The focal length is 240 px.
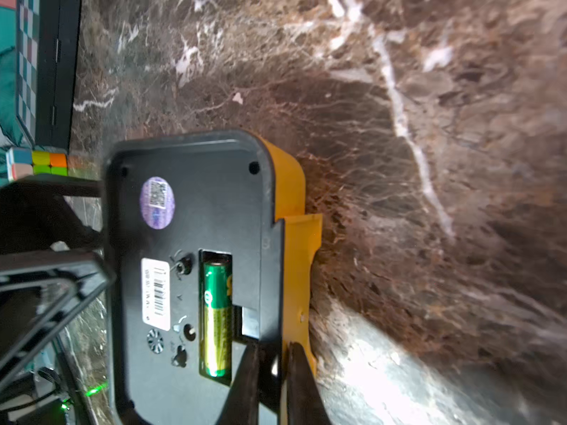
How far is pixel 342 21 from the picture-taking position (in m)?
0.11

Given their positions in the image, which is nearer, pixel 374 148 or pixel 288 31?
pixel 374 148

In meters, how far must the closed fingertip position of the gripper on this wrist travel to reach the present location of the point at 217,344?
0.03

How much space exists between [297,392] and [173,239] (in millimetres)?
79

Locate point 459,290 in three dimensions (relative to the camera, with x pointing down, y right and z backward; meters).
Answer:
(0.027, 0.064, -0.090)

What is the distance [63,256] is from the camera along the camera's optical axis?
91mm

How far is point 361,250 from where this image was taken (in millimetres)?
109

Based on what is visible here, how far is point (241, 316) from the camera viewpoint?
0.326ft

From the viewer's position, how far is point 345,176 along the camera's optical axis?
0.11 m

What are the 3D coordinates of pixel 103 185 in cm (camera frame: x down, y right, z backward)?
(-1.3, -9.4, -11.9)

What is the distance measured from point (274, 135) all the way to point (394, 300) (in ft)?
0.31

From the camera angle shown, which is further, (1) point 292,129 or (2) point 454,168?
(1) point 292,129

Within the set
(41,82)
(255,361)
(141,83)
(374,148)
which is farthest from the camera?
(41,82)

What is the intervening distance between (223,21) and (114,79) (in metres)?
0.16

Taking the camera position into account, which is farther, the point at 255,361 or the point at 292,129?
the point at 292,129

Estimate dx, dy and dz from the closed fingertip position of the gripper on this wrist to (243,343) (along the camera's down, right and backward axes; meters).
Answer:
(-0.002, -0.012, -0.004)

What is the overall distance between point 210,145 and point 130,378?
0.13 m

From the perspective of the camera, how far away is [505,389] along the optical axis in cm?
8.4

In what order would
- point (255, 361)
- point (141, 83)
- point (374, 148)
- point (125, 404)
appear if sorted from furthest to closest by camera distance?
1. point (141, 83)
2. point (125, 404)
3. point (374, 148)
4. point (255, 361)

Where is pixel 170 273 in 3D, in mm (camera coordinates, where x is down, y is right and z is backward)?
(28, -55, -111)

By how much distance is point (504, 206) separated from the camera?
0.273 feet

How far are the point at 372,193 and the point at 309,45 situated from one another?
0.246 feet

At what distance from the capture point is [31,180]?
0.15 meters

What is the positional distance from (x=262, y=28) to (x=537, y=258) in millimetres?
153

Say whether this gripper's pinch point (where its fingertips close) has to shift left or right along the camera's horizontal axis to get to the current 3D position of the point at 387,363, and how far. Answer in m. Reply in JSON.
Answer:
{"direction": "right", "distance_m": 0.050}

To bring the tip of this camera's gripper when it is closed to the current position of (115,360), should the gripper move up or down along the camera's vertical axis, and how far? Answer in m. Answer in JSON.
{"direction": "down", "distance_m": 0.023}

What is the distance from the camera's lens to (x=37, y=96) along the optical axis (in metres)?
0.28
